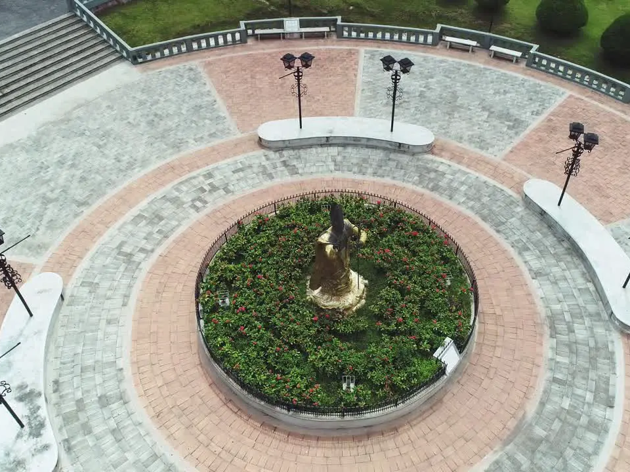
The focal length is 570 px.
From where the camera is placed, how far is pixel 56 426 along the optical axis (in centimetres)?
1920

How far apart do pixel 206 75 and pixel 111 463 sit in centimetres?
2284

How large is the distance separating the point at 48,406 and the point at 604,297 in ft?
67.2

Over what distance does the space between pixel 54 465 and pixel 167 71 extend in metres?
23.4

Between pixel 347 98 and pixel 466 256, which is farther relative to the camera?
pixel 347 98

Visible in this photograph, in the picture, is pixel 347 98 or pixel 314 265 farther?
pixel 347 98

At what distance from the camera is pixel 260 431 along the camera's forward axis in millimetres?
18940

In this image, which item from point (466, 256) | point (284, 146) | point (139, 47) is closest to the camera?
point (466, 256)

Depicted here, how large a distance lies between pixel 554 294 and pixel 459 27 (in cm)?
2387

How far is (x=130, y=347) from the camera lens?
69.8 feet

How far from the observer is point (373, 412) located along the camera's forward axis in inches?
723

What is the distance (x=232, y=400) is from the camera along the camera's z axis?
19.8 m

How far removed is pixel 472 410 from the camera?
19157 mm

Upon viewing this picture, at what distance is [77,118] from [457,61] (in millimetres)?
22002

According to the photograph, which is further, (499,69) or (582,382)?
(499,69)

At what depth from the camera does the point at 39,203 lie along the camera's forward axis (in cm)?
2660

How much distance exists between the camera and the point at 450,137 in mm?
29535

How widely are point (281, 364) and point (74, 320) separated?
27.1 feet

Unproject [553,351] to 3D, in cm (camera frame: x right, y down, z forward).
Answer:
(875, 425, 2048)

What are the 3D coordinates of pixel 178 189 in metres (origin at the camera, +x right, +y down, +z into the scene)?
(-6.33, -2.18, 27.08)

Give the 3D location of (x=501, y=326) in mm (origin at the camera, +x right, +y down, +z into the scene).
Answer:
(7085, 3462, 21393)

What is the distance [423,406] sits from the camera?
62.9ft

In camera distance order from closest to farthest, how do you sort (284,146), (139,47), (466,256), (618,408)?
1. (618,408)
2. (466,256)
3. (284,146)
4. (139,47)
